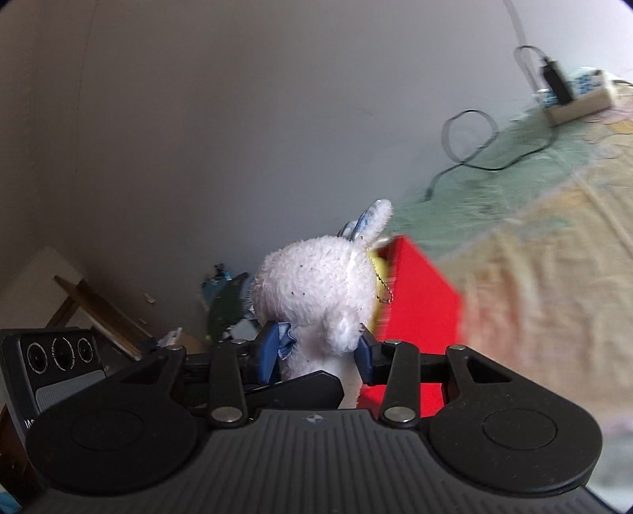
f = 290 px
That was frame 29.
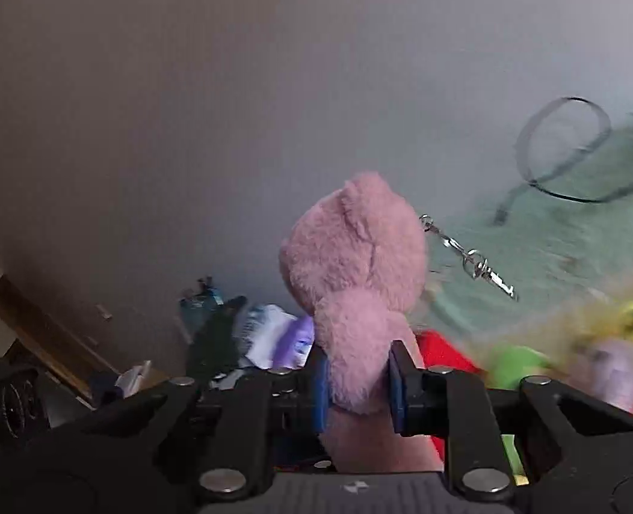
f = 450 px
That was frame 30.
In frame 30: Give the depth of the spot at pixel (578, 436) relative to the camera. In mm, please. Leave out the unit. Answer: 61
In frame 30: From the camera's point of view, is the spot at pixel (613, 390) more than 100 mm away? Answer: yes
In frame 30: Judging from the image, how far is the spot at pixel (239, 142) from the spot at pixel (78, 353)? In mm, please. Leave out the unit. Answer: 2084
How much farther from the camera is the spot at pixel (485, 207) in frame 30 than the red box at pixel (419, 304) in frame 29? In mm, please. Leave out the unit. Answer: 416
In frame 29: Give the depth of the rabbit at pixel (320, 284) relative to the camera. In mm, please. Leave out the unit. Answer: 131
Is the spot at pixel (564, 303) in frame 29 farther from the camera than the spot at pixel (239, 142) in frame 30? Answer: no
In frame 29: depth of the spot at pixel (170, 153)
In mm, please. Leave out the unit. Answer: 859
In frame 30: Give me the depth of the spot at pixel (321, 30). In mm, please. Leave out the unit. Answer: 619
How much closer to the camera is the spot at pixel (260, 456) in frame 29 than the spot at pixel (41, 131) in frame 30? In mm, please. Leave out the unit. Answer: 1058
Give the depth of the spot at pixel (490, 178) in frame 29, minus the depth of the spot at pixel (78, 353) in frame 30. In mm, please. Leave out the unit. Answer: -1865
